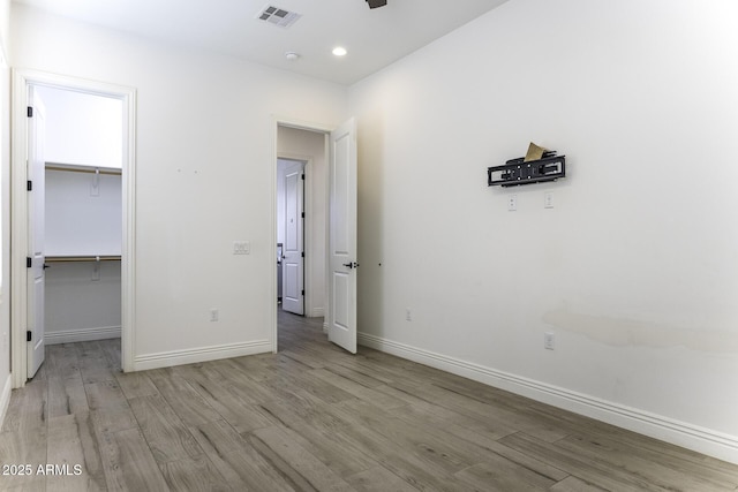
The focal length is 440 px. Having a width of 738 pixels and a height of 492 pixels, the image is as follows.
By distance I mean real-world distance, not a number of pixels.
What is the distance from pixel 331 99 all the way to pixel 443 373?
3175 mm

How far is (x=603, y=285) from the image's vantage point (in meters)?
2.72

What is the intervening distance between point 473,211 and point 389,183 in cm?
118

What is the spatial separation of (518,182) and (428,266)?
120 centimetres

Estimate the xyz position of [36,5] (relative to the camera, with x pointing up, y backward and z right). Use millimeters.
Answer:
(1827, -3344, -2522)

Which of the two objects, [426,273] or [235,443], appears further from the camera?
[426,273]

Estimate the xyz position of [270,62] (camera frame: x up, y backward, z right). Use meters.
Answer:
(1.84, -4.42, -0.99)

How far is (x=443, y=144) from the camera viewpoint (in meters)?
3.86

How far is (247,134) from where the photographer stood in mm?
4359

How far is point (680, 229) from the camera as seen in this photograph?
2.40 m

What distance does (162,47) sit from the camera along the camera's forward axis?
3.94m

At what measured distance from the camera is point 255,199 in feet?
14.5

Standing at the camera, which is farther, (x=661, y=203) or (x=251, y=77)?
(x=251, y=77)

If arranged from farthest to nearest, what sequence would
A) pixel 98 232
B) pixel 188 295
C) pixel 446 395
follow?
pixel 98 232 > pixel 188 295 > pixel 446 395

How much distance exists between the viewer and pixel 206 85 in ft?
13.6

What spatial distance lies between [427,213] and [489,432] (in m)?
2.04

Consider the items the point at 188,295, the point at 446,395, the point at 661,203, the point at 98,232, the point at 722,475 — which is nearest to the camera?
the point at 722,475

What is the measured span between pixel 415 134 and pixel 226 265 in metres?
2.20

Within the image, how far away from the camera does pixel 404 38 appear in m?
3.89

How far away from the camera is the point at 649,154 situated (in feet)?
8.27

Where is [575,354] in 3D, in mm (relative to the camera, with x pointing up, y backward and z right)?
(-702, -2855, 1340)

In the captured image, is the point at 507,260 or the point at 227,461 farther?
the point at 507,260

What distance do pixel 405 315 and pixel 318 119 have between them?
2331 millimetres
